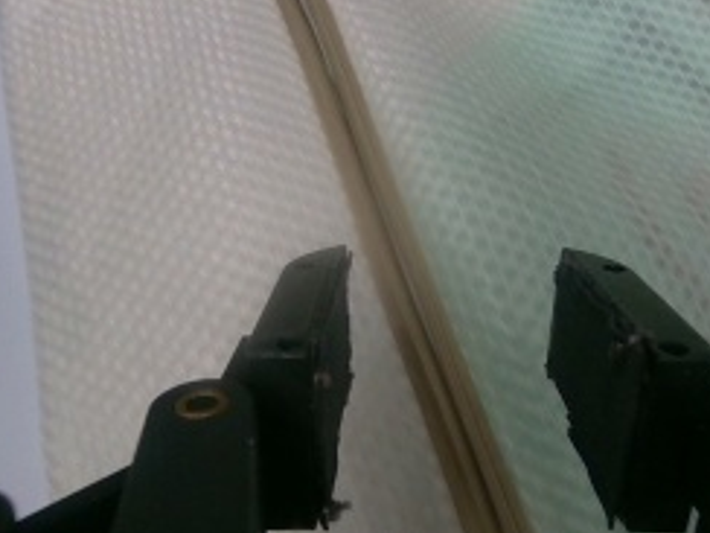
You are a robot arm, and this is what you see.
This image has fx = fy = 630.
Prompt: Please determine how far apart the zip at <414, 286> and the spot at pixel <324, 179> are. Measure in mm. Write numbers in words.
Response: Thirty-seven millimetres.

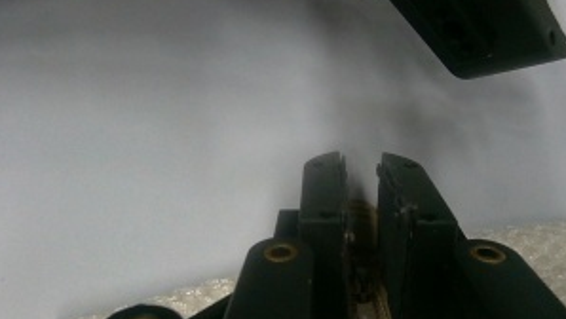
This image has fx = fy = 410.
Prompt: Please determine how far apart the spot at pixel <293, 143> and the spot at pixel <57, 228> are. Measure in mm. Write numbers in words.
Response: Seventy millimetres.

